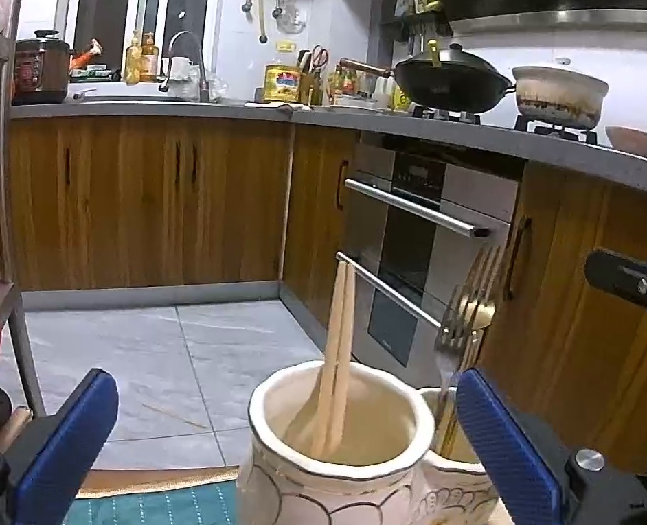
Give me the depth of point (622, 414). 49 centimeters
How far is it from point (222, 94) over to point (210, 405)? 143 centimeters
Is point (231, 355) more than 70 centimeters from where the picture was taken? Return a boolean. True
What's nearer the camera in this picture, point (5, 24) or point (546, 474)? Point (546, 474)
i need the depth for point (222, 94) 185 centimeters
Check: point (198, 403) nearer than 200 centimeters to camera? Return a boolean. True
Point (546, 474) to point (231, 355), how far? 137 centimeters
